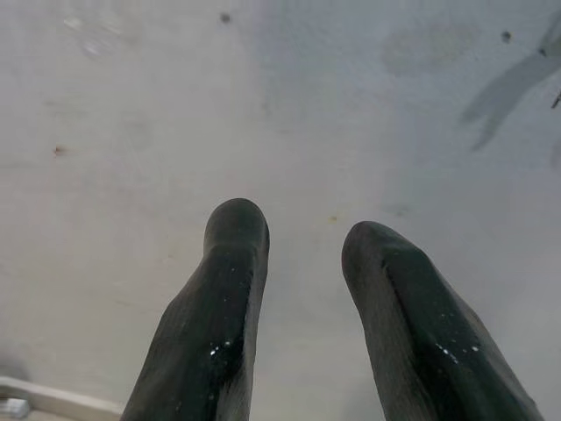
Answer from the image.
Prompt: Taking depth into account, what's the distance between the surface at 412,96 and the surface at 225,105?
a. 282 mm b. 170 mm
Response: b

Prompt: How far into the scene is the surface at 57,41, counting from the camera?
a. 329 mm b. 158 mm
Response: a

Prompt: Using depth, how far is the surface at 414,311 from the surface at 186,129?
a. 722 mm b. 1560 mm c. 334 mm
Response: c

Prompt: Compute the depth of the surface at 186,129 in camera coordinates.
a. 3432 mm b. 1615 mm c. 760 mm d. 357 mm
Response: d

